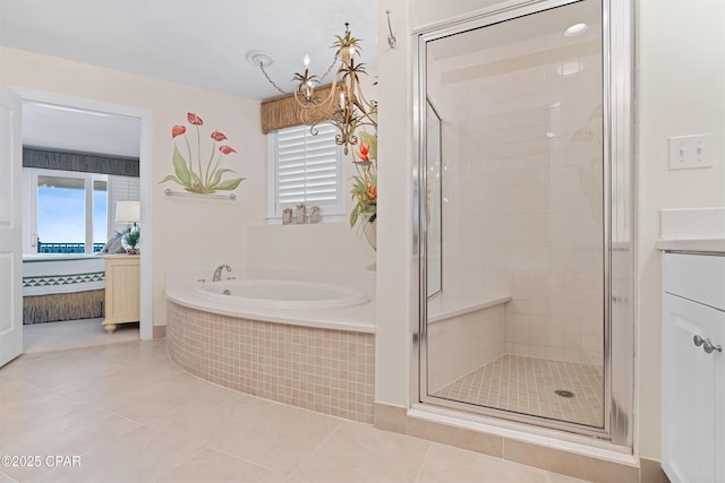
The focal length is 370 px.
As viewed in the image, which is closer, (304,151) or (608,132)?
(608,132)

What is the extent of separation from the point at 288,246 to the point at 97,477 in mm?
2394

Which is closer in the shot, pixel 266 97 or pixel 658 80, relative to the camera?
pixel 658 80

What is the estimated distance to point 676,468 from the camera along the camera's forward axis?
1.08 meters

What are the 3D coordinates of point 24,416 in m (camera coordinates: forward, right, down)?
(1.77, -1.61, 0.84)

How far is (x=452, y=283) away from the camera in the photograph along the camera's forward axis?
6.34 feet

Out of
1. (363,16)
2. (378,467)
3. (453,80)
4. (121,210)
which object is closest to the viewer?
(378,467)

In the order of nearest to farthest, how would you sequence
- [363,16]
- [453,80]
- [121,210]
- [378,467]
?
[378,467] < [453,80] < [363,16] < [121,210]

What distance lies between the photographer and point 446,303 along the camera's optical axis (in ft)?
6.06

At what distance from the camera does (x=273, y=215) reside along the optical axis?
12.7 ft

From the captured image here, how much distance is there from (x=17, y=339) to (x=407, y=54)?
333cm

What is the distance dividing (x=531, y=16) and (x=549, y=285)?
1286 mm

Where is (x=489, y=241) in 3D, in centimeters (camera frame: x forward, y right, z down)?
(200, 69, 0)

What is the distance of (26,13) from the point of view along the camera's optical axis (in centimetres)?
237

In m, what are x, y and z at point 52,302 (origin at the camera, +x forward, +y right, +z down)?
(3.97, -3.31, 0.65)

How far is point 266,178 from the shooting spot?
3891mm

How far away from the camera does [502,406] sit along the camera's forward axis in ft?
5.08

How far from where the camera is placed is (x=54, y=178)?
6156 mm

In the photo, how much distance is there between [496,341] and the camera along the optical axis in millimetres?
2043

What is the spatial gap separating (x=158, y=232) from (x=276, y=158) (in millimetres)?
1342

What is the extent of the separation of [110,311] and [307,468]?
2954 millimetres

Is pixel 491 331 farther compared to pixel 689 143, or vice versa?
pixel 491 331

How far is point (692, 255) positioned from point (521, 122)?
3.85 ft
